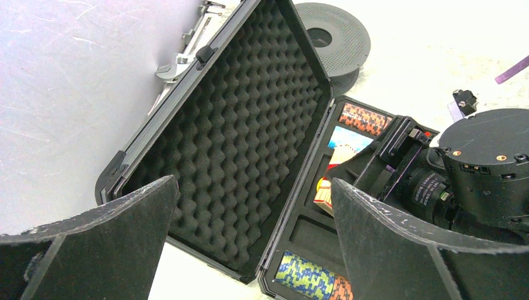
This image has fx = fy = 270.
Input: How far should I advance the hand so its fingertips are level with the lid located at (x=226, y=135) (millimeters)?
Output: 135
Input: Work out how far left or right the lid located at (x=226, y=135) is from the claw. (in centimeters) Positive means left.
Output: +3.9
